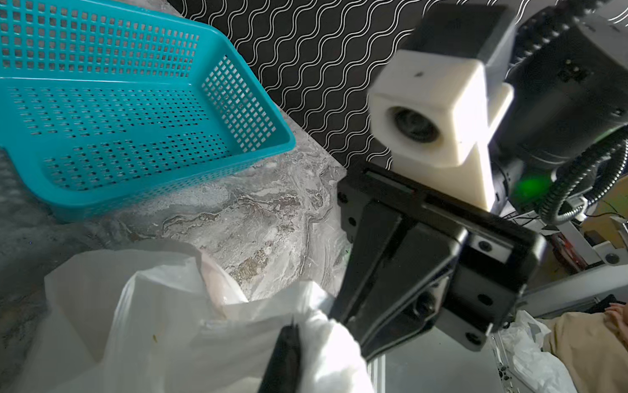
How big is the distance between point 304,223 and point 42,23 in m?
0.448

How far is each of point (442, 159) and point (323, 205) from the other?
52.6 cm

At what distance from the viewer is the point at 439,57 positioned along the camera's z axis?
9.1cm

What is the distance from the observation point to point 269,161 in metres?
0.575

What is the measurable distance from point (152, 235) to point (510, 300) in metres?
0.360

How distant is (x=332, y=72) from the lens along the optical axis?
682 millimetres

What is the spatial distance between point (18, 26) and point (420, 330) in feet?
1.581

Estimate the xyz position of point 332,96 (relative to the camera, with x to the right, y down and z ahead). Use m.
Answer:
(0.045, -0.241, 0.715)

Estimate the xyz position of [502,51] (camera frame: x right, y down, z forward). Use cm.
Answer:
(6.2, -4.5, 9.4)

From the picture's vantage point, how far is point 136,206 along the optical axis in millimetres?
350

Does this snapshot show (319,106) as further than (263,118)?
Yes

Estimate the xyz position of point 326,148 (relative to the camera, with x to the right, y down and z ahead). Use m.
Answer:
(0.033, -0.130, 0.801)

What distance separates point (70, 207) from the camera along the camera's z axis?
0.217 m

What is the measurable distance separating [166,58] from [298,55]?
0.325m

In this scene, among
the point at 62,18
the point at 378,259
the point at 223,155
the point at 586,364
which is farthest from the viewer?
the point at 586,364

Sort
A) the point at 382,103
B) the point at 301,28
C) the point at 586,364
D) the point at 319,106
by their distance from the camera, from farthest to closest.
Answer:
the point at 586,364 > the point at 319,106 > the point at 301,28 > the point at 382,103

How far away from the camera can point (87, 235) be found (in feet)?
0.984

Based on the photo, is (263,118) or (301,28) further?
(301,28)

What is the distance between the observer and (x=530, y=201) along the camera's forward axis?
0.201m

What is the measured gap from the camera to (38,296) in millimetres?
252

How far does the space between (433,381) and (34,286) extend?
62.9cm

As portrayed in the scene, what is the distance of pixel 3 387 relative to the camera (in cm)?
21.6
